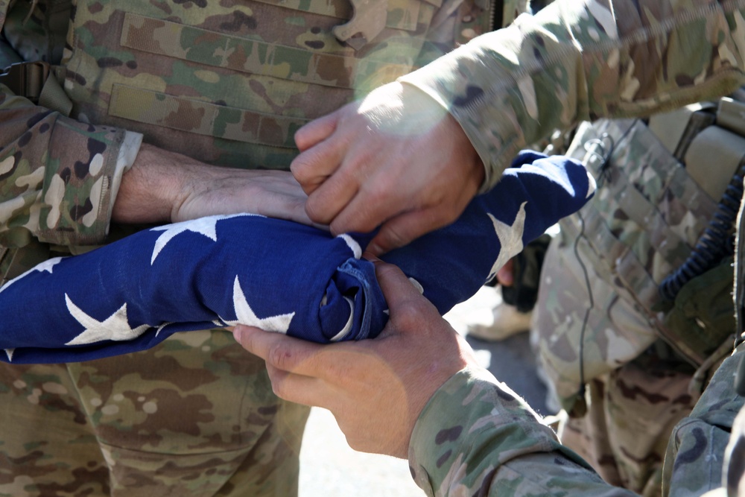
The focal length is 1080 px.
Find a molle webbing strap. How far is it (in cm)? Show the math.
Position in the image: (251, 55)
Edges: (121, 33), (405, 73)
Apparent size = √((405 − 121)² + (73 − 33)²) = 287 px
Actual size ≈ 25.0 cm
Depth = focal length × actual size / apparent size = 1080 × 25.0 / 287 = 94.1 cm
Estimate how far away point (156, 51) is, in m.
0.92
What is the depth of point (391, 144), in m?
0.82
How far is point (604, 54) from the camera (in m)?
0.88
